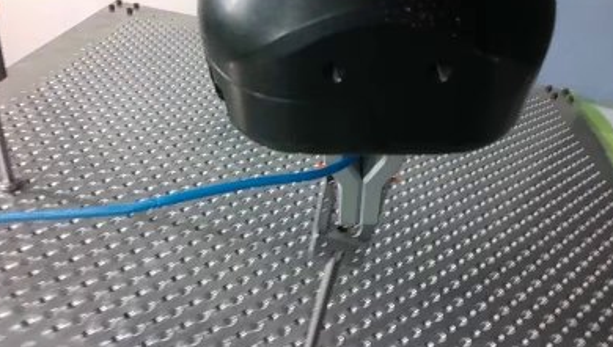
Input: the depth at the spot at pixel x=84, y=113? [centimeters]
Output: 55.0cm
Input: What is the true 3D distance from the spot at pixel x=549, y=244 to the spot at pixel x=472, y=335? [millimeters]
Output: 172mm
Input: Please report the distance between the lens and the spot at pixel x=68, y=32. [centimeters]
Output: 72.6cm
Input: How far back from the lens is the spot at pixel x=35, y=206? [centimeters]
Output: 41.6cm
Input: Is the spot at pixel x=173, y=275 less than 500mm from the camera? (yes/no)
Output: yes
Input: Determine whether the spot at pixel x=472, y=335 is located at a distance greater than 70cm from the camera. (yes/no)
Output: no
